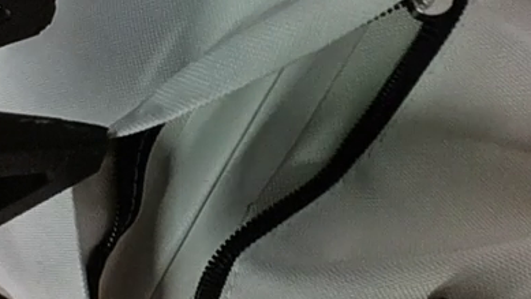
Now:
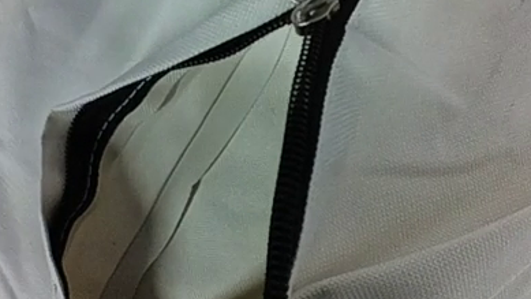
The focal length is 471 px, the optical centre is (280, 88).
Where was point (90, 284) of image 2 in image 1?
out of view
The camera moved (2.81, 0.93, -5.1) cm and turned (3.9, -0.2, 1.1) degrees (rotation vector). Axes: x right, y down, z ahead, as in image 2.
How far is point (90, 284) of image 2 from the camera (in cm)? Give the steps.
In image 1: out of view, so can't triangulate
Estimated depth ≈ 16.8 cm
